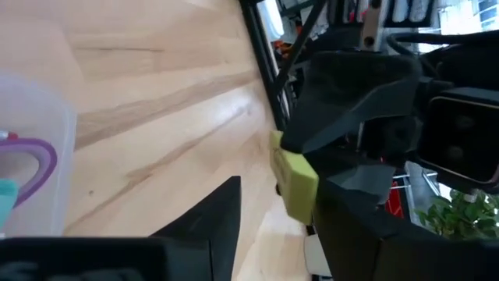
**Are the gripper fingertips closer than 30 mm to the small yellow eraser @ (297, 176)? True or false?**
true

